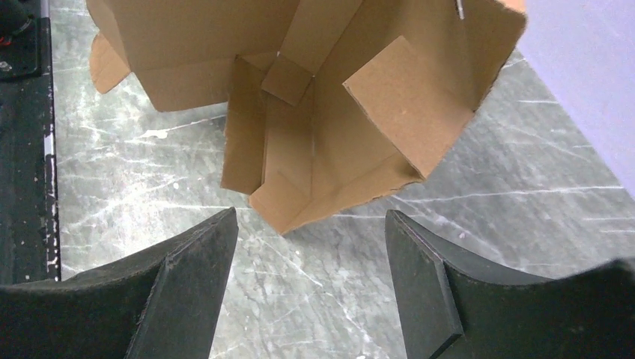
1. Follow the gripper's pointing line: does it get within 2.5 cm of the cardboard at column 353, row 78?
no
2. Is the cardboard at column 353, row 78 beyond where the jaws end up after a 2 cm advance along their pointing direction?
yes
